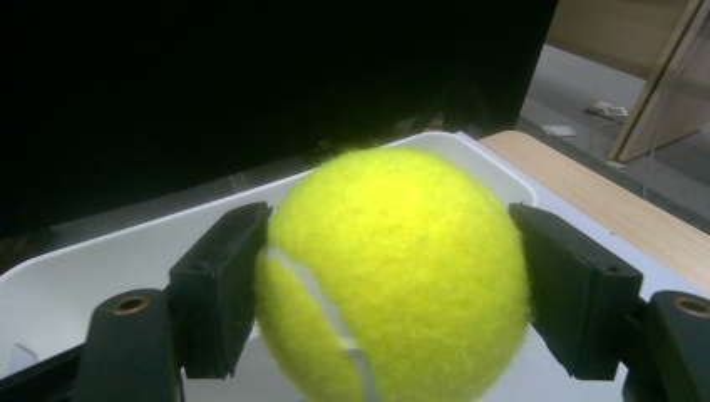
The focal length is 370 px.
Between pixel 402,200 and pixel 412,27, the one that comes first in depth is pixel 402,200.
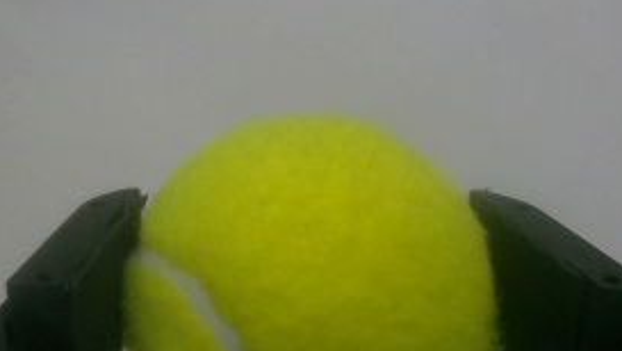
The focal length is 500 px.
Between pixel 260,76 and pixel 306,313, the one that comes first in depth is pixel 306,313.
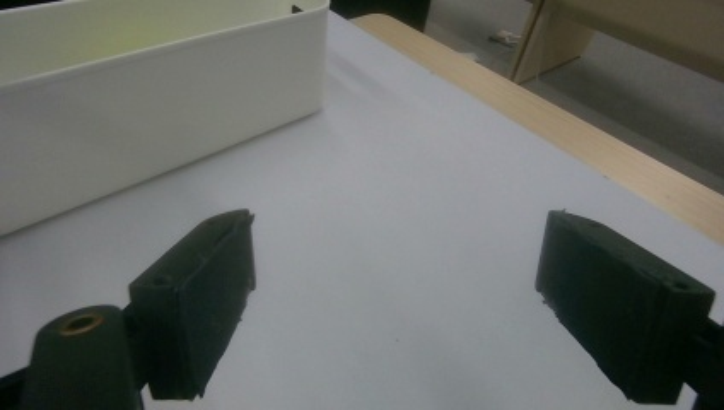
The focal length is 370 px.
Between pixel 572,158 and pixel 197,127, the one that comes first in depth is pixel 197,127.
